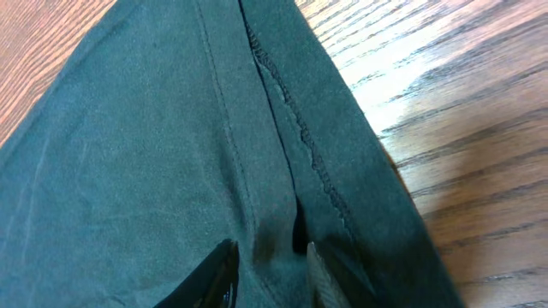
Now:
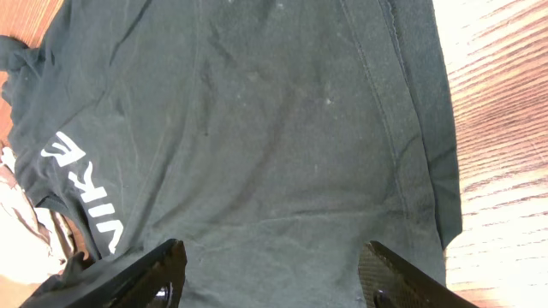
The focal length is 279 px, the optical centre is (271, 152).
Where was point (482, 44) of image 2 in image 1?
out of view
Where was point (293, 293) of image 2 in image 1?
out of view
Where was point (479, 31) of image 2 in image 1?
out of view
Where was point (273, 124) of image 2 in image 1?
out of view
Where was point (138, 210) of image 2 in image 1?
out of view
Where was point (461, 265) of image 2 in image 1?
out of view
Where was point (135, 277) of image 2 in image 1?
on the gripper
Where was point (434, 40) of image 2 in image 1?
out of view
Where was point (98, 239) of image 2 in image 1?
out of view
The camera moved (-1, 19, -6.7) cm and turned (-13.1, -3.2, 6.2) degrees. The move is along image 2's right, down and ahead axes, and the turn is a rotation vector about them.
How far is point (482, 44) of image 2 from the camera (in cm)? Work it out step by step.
In image 1: out of view, so can't triangulate
Depth ≈ 16.8 cm
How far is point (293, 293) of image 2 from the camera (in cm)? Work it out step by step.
In image 1: out of view, so can't triangulate
Depth ≈ 31.1 cm
